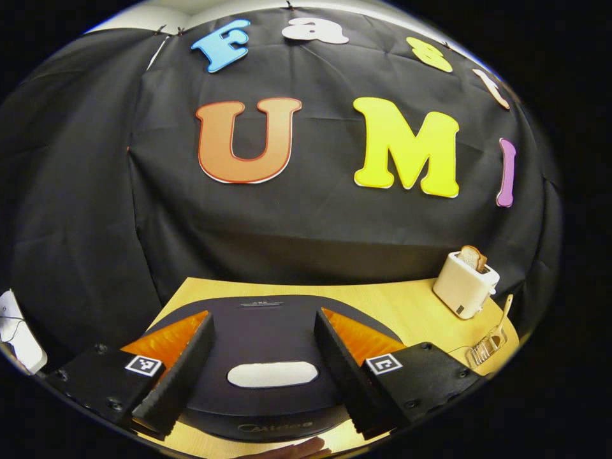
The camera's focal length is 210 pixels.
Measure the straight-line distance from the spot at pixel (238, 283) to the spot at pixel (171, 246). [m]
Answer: 0.272
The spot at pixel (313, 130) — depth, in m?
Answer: 0.449
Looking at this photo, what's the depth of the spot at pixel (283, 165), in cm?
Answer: 47.1
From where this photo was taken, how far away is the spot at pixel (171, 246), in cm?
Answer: 55.9
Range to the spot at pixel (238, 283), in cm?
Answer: 56.7
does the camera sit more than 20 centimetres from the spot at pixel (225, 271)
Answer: Yes.
